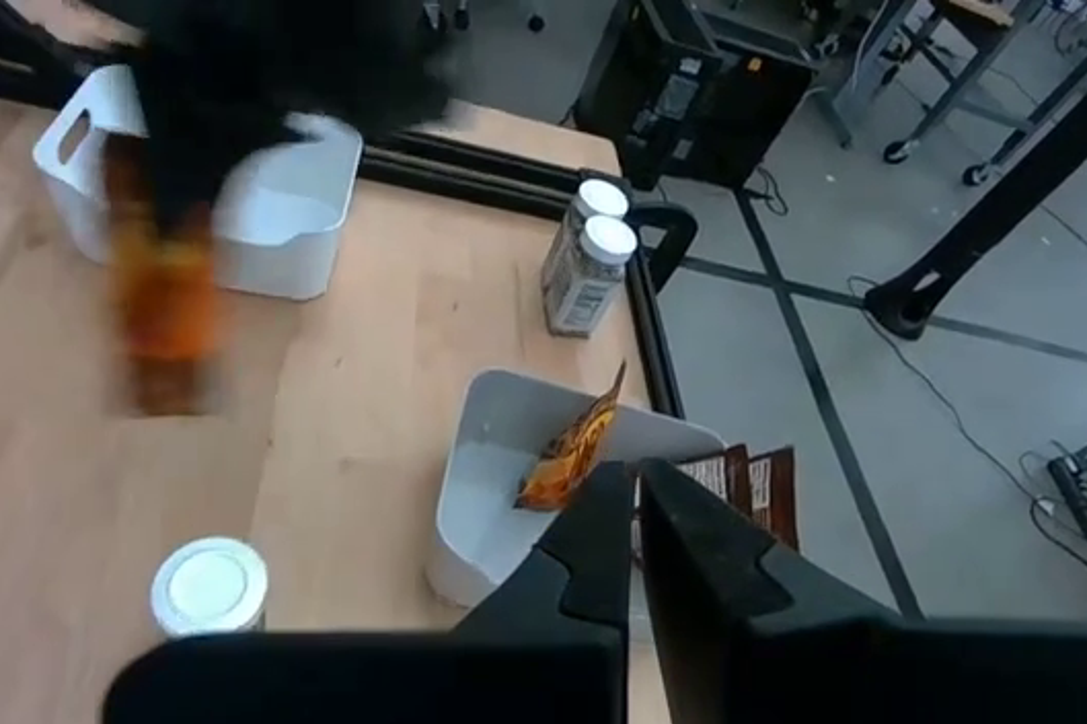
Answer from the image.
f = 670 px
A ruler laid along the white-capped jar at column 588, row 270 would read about 10.9 centimeters.
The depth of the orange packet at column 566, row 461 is 43.3 centimeters.
